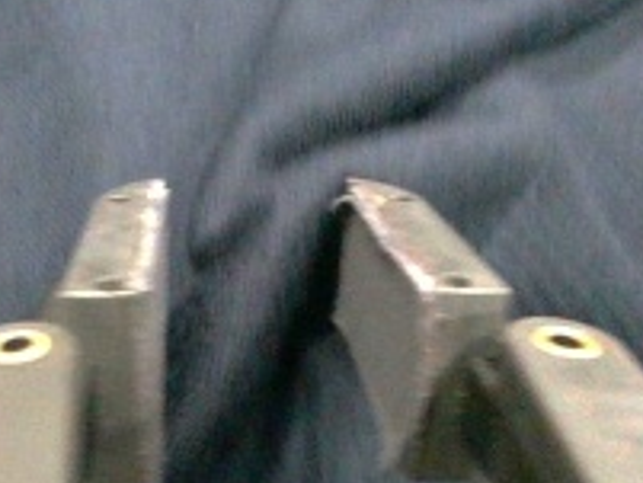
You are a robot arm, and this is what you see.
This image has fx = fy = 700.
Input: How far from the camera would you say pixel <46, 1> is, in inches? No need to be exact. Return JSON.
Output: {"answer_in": 5}
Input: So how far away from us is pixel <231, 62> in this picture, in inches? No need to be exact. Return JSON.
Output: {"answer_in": 5}
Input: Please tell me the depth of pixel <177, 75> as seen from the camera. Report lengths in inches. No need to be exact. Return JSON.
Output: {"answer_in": 5}
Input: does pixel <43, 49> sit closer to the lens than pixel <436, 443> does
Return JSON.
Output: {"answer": false}
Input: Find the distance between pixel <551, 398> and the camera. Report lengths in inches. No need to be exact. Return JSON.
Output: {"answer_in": 3}
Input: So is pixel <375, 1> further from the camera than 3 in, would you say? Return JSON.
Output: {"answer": true}
